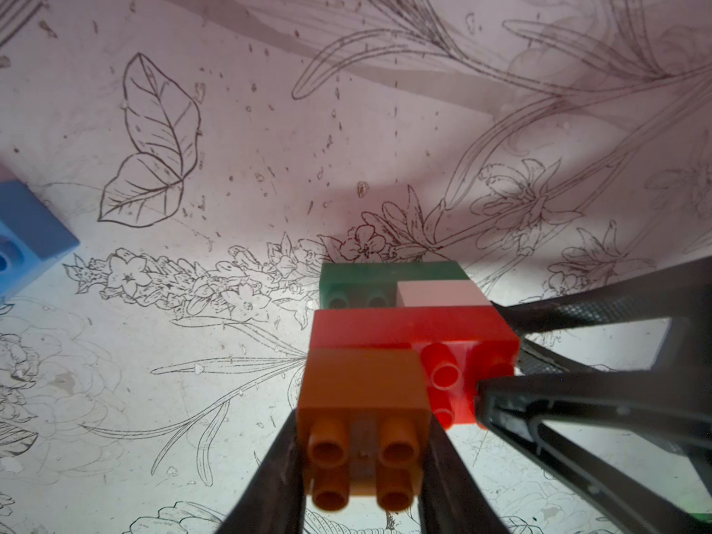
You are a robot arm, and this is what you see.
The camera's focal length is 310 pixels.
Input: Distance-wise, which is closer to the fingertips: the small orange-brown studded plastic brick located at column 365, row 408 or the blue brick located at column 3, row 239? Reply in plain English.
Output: In the comparison of the small orange-brown studded plastic brick located at column 365, row 408 and the blue brick located at column 3, row 239, the gripper's nearest is the small orange-brown studded plastic brick.
